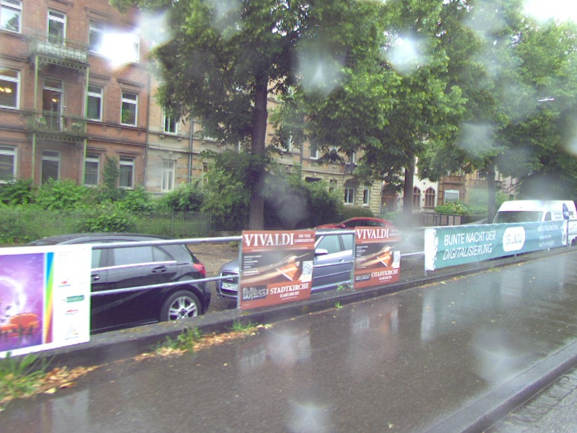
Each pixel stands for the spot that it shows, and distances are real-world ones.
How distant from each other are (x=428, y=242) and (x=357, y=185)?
34.5 m

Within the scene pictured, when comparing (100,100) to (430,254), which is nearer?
(430,254)

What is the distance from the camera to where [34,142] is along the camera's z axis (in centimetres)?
2228

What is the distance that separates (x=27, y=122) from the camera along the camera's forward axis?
71.7ft

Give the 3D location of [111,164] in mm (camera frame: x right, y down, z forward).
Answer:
(-10096, -2826, 25181)

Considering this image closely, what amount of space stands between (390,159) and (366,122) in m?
3.16

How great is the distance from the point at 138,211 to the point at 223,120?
20.0ft

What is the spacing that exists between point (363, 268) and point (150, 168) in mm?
22846

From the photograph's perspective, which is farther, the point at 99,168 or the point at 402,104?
the point at 99,168

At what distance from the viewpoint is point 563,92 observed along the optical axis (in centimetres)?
2725

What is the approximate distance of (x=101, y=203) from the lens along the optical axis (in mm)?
19232

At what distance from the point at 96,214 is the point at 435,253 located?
14.5 metres

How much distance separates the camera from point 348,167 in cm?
3995

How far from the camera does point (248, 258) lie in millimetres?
4955

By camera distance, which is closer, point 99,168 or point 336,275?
point 336,275

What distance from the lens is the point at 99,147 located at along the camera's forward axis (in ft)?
80.8

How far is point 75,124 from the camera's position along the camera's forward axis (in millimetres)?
22578

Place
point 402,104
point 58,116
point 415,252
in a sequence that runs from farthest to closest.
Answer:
point 58,116 → point 402,104 → point 415,252

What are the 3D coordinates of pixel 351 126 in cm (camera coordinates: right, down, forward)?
(170, -236, 1219)

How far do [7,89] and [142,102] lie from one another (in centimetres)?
717

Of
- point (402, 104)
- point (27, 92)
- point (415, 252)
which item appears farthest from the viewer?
point (27, 92)

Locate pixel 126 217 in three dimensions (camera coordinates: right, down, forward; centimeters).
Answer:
(-692, 3, 1887)

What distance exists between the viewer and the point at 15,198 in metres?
19.0
